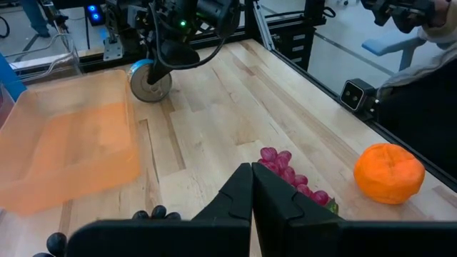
what is distance of the orange near (389, 173) to the camera
Give it in inches. A rough figure will do. Just the number.

11

Which way is the orange near (389, 173) from the fingertips, left or right, and how far? Give it in inches. A rough figure will do.

7 to the right

in the cam frame, jaws up or down toward the orange near (389, 173)

down

